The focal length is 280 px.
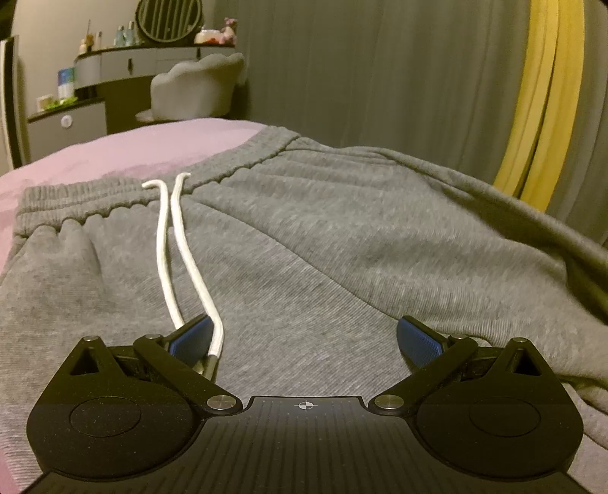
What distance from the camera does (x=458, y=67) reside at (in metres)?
0.767

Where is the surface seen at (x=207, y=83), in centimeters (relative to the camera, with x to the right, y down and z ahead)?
(-46.6, -81.5, 109.1)

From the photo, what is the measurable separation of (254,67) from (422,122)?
99.2cm

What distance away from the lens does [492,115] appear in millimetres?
783

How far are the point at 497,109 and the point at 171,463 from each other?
117.5cm

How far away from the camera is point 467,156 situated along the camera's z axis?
0.916 meters

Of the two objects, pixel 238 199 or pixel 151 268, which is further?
pixel 238 199

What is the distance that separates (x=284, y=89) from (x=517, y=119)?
3.575ft

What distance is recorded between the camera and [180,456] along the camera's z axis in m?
0.042

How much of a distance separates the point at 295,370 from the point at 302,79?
1.404 metres

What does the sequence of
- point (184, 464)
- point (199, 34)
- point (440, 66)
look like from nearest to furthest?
point (184, 464)
point (440, 66)
point (199, 34)

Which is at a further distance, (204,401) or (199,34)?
(199,34)

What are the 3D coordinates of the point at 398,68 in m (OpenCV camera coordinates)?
(0.361, -0.752, 0.907)

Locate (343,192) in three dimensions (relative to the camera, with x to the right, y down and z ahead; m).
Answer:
(0.031, -0.057, 0.241)

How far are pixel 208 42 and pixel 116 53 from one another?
68.0cm

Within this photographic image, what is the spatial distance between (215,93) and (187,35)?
34.35 inches

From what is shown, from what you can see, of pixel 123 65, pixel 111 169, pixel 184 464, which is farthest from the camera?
pixel 123 65

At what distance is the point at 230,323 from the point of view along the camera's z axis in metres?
0.128

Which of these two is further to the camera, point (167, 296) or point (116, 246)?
point (116, 246)

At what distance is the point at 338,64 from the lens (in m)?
1.039

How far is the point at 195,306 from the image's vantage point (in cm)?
13.4

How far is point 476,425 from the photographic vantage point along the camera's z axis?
0.048 m

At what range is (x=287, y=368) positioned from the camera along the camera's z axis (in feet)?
0.368
